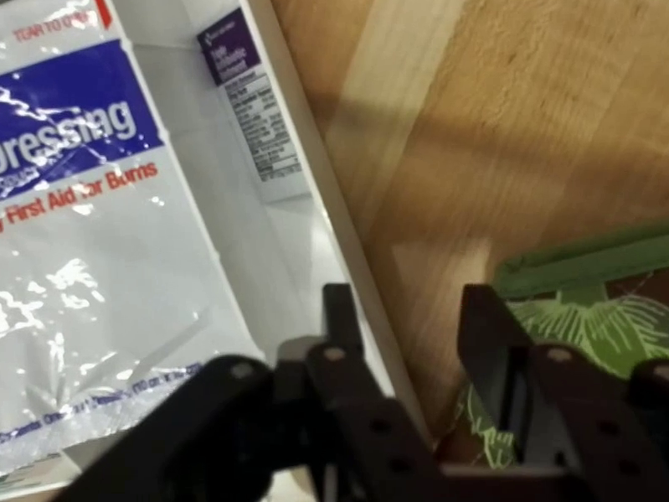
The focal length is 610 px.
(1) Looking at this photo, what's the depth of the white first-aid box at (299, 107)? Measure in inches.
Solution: It's roughly 7.8 in from the lens.
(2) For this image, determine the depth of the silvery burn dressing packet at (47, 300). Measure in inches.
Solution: It's about 7.5 in away.
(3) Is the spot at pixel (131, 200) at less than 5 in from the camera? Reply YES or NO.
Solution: NO
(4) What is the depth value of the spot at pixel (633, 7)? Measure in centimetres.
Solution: The camera is 19.1 cm from the spot at pixel (633, 7).
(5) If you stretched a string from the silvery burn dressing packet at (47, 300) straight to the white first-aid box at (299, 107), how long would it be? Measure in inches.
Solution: approx 4.0 in
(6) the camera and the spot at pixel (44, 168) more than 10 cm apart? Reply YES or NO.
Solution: YES
